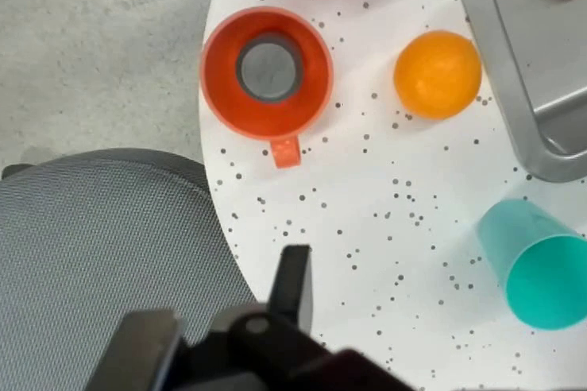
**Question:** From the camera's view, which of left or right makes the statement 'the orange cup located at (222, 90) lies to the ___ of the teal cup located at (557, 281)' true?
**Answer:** left

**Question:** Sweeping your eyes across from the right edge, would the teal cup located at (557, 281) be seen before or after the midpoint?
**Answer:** before

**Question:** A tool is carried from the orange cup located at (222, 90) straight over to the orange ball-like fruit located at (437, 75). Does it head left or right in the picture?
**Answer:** right

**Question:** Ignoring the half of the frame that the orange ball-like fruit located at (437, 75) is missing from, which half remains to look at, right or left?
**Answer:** right

